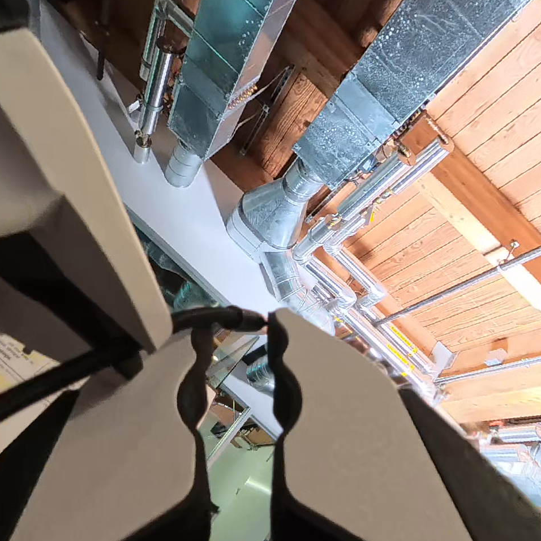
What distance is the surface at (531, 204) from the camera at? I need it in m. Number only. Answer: 2.645
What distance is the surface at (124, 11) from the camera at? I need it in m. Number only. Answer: 3.522
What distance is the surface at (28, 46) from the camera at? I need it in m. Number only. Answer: 0.074
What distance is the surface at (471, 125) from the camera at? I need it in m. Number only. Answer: 2.577
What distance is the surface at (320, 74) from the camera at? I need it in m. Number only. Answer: 2.546
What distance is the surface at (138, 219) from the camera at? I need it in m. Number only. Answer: 3.103
